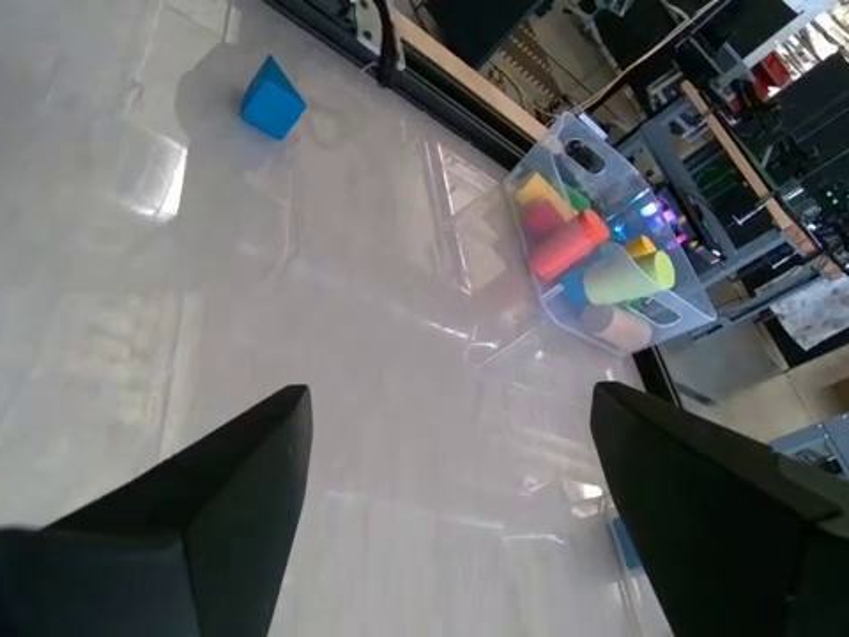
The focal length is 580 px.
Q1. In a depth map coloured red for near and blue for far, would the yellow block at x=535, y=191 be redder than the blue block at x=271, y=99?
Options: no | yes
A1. no

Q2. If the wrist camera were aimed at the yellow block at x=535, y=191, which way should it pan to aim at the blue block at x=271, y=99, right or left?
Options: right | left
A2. left

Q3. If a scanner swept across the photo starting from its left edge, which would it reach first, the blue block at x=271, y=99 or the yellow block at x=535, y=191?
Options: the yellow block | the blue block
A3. the blue block

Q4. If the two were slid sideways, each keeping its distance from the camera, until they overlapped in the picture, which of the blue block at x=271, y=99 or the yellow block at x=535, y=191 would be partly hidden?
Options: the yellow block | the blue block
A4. the yellow block

